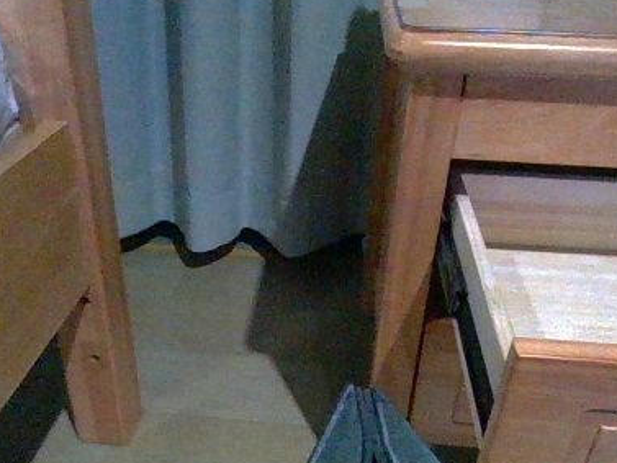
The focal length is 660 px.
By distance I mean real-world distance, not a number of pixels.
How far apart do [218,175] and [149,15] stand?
0.245 metres

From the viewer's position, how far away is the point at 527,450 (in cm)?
28.1

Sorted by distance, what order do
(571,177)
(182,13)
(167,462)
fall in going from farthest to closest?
(182,13) → (167,462) → (571,177)

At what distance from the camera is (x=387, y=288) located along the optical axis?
0.519 meters

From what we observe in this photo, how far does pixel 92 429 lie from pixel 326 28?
583 mm

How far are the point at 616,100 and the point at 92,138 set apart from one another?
41.9 centimetres

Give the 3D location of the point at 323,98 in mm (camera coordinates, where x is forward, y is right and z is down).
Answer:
(940, 20, -186)

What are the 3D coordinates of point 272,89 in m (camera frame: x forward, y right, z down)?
(0.960, -0.052, -0.205)

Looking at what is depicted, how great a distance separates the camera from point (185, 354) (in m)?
0.867

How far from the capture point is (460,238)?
42.6 cm

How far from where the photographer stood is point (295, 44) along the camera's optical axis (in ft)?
2.928

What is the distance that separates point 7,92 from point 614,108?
1.421ft

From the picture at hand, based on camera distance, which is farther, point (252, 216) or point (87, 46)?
point (252, 216)

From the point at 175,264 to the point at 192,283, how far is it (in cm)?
6.6

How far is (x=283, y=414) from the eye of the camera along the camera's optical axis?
778mm

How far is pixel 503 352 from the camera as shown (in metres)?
0.275

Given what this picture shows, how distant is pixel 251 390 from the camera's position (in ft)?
2.667

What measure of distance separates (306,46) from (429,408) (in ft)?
1.713

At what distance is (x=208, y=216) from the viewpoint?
103.8 cm

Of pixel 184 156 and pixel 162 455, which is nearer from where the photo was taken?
pixel 162 455

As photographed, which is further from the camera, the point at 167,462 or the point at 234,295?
the point at 234,295

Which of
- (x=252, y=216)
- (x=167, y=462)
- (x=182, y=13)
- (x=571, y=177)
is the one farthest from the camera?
(x=252, y=216)

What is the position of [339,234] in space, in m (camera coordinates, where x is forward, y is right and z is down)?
(1.087, 0.051, 0.007)
